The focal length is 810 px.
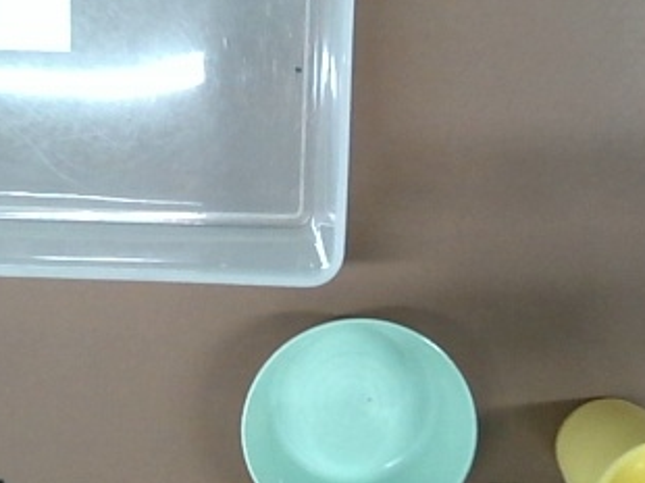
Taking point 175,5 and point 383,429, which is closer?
point 175,5

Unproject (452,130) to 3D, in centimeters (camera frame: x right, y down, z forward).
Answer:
(6.9, -6.0, 43.4)

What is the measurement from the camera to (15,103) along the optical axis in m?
0.42

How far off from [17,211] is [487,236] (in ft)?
0.84

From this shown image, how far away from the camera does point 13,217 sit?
1.422 ft

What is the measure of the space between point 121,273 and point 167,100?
125 mm

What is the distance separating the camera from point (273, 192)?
0.44 m

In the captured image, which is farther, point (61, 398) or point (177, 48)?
point (61, 398)

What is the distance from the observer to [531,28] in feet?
1.40

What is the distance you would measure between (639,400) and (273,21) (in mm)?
294

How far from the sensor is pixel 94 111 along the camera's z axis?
1.393ft

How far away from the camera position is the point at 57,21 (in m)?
0.42

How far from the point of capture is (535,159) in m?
0.44

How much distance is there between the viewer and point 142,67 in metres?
0.42

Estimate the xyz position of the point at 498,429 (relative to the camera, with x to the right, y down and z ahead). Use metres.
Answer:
(0.100, 0.107, 0.465)

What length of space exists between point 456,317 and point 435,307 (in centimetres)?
1.3

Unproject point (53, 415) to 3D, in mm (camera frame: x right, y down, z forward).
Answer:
(-152, 98, 452)

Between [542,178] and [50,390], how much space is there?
0.30 m

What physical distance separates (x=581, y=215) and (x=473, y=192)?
0.06m

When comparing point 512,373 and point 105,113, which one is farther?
point 512,373

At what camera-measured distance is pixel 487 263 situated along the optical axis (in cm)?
44.7
